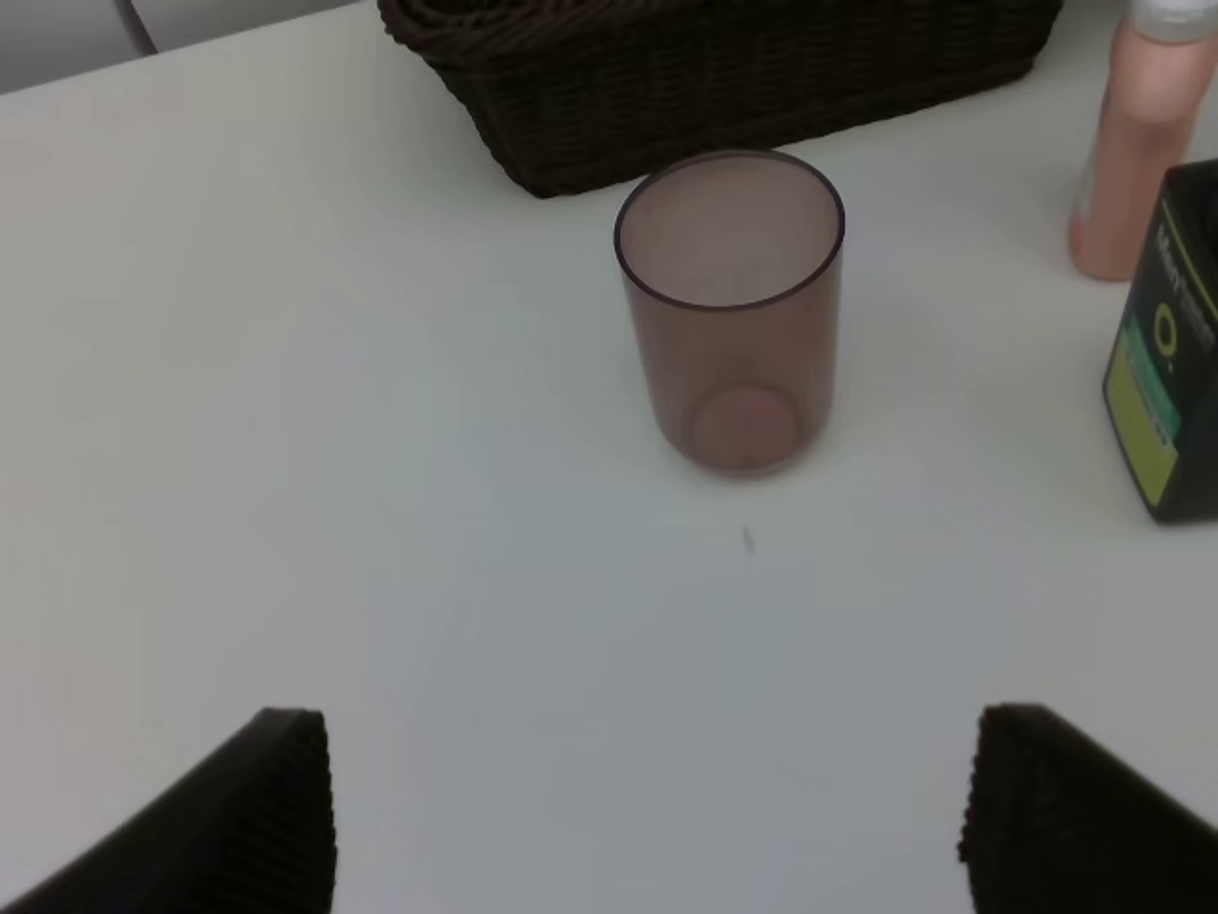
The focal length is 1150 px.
If you read the image row by row starting at the top edge, which of the translucent pinkish cup or the pink bottle at pixel <1165, 48> comes up first?
The pink bottle.
If a divider were set up midway between the pink bottle at pixel <1165, 48> and the translucent pinkish cup, which compartment would the pink bottle at pixel <1165, 48> end up in, from the camera's view: left or right?
Right.
Is the list [the pink bottle at pixel <1165, 48>, the translucent pinkish cup] already sorted by image x from largest to smallest, with x growing rightward?
Yes.
